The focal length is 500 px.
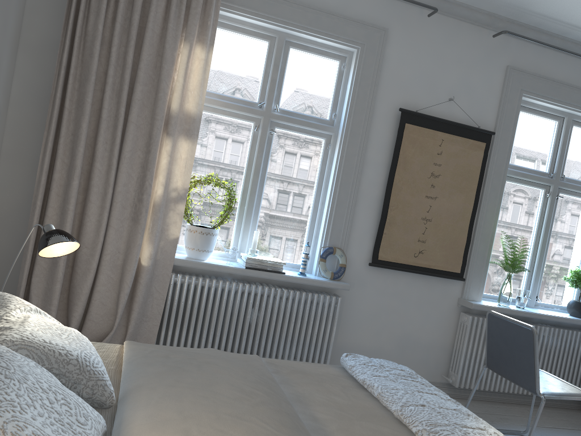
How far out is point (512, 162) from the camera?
399 cm

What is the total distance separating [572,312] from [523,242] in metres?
0.67

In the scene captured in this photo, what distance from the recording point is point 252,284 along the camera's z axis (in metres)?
3.28

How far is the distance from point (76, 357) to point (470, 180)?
311 centimetres

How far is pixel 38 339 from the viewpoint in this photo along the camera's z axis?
4.36 feet

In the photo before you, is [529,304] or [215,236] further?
[529,304]

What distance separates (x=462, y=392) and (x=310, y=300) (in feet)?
4.94

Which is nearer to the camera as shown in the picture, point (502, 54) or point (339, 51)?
point (339, 51)

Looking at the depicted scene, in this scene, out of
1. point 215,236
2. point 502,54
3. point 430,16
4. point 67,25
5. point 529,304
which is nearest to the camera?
point 67,25

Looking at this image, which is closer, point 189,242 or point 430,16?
point 189,242

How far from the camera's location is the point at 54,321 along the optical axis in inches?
65.9

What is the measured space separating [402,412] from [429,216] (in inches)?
88.3

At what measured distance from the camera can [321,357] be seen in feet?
11.3

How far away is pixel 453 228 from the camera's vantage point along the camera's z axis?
3727 mm

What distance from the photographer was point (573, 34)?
12.1 ft

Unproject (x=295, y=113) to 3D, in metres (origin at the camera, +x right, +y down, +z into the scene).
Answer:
(0.04, -0.79, 3.50)

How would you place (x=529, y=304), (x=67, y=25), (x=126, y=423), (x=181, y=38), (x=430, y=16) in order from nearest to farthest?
(x=126, y=423) → (x=67, y=25) → (x=181, y=38) → (x=430, y=16) → (x=529, y=304)

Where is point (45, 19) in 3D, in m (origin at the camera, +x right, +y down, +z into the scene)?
(-1.45, -1.23, 2.98)

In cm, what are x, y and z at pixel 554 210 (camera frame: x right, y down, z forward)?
(215, -13, 410)

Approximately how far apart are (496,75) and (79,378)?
11.6 ft

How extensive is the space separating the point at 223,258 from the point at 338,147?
110 centimetres

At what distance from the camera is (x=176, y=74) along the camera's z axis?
301 cm

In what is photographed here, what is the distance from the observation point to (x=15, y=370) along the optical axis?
1.04 metres
